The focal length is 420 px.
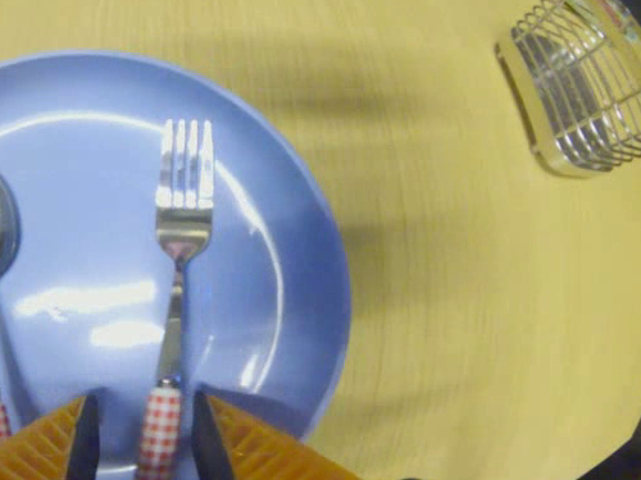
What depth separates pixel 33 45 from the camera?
0.502ft

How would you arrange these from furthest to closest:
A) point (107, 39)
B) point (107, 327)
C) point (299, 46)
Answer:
point (299, 46), point (107, 39), point (107, 327)

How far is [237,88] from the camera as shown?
18.1 cm

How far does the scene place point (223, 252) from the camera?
0.529 ft

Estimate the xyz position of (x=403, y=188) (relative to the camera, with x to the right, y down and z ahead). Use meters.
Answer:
(0.041, -0.027, 0.201)

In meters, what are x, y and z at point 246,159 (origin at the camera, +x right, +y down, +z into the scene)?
(-0.028, -0.036, 0.161)

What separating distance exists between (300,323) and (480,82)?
206 millimetres

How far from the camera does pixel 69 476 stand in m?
0.078

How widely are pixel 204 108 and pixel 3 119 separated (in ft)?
0.287

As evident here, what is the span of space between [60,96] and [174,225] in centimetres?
8.0

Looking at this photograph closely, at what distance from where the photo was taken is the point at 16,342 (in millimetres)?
128

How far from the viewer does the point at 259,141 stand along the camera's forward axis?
0.157 m

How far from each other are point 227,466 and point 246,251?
9.3cm

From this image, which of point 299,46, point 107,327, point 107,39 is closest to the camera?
point 107,327

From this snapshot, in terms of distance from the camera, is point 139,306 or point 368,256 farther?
point 368,256

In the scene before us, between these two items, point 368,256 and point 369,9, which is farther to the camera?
point 369,9

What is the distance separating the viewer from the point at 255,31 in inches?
7.55

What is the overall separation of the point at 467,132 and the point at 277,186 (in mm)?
131

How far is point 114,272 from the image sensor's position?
0.147 meters

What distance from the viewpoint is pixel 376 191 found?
195 mm

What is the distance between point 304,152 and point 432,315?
105 mm

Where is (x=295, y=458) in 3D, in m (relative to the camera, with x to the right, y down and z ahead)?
(-0.001, 0.070, 0.105)
